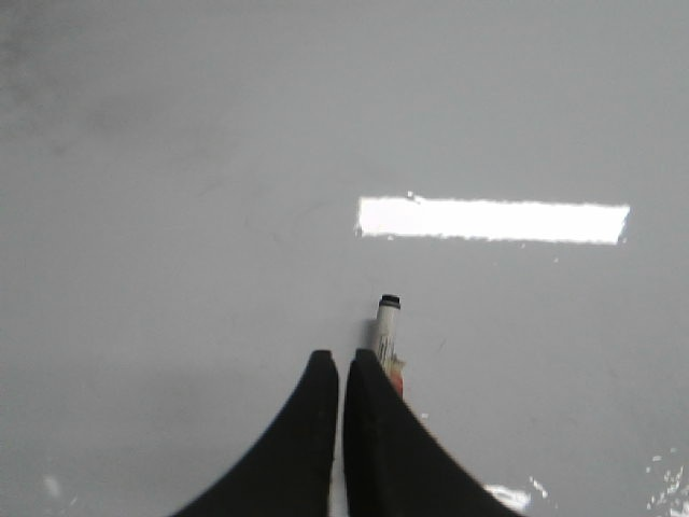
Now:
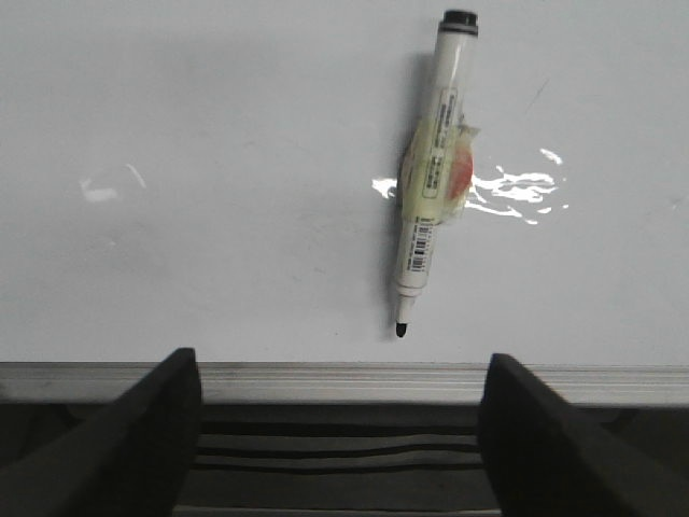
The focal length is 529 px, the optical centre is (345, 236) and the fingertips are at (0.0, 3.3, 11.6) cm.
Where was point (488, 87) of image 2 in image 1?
[410, 340]
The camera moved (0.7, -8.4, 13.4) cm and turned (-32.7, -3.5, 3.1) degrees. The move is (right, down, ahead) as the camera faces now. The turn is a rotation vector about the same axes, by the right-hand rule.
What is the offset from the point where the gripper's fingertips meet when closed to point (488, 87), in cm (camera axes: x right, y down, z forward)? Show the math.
In image 1: (410, 340)
Lens distortion: small
Corrected for the turn = (410, 340) rotated by (32.7, 3.5, -3.1) degrees = (446, 21)
Shift in y = 21 − 87 = -66 px
Pixels from centre = 21 − 236 = -215 px
Depth = (focal length × move down − pixels from centre × move ahead) / shift = (529 × (-8.4) − (-215) × 13.4) / (-66) = (-4443.6 − (-2881)) / (-66) = -1562.6 / (-66) = 23.7 cm
Right of the camera = (x − centre x) × depth / focal length = (488 − 345) × 23.7 / 529 = 6.4 cm
Down from the camera = (y − centre y) × depth / focal length = (87 − 236) × 23.7 / 529 = -6.7 cm
From the fingertips = (right, down, depth) − fingertips = (6.4, -6.7, 23.7) − (0.0, 3.3, 11.6) = (6.4, -10.0, 12.1) cm
Between the fingers? no
